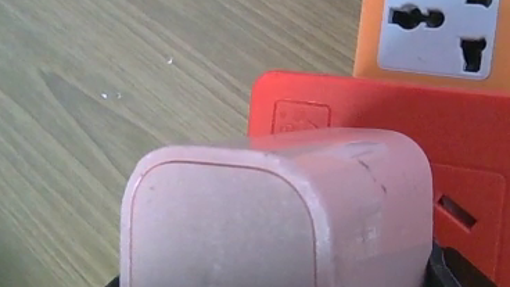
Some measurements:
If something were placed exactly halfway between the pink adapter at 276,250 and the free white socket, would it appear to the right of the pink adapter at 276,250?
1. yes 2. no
1.

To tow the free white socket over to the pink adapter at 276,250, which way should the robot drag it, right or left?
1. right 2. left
2.

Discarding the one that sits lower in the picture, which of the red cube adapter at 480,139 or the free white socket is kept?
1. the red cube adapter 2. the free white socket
2.

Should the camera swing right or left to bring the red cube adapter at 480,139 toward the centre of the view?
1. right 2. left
1.

